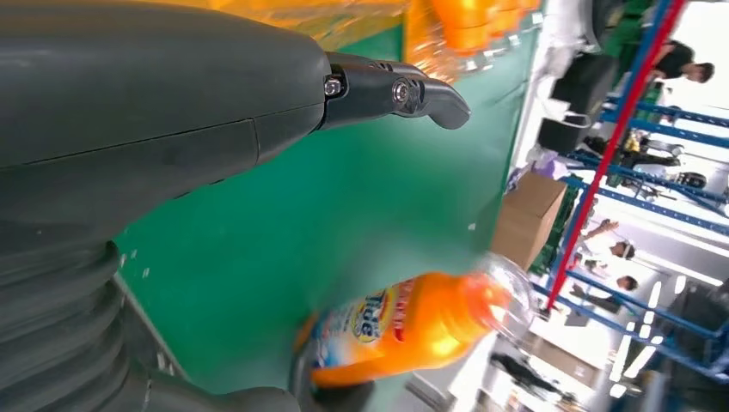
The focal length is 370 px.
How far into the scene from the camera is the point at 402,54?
0.40 m

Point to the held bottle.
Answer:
(404,326)
